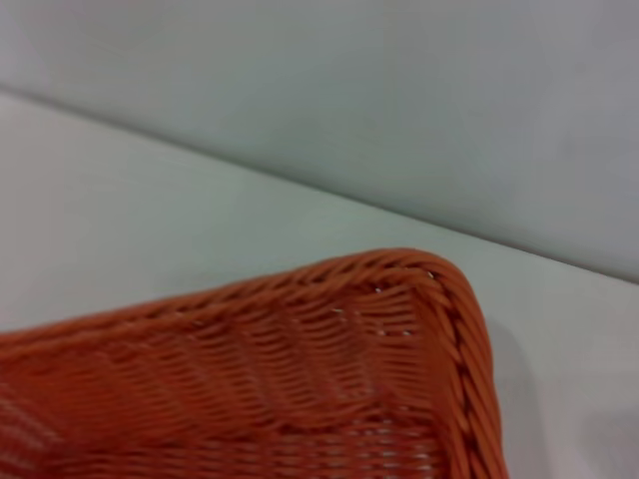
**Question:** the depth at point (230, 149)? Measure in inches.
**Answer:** 19.1 in.

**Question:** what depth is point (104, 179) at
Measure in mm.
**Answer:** Estimated at 482 mm.

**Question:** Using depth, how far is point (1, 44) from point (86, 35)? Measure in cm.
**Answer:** Estimated: 10.4 cm.

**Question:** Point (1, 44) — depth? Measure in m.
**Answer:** Depth: 0.496 m.

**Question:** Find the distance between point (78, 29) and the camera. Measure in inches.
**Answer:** Approximately 17.4 in.

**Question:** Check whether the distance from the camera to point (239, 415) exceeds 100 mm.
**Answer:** yes

